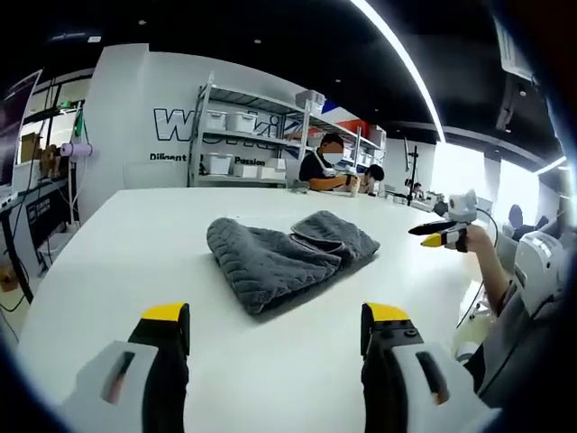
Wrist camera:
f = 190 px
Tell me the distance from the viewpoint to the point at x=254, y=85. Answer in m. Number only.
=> 2.566
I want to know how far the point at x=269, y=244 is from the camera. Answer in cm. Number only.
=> 32.6
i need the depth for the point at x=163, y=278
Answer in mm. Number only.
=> 228
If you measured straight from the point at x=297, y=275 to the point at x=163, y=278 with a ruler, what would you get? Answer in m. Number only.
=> 0.193
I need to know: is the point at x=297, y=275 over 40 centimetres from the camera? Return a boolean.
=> False
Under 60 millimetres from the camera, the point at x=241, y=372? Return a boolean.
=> False
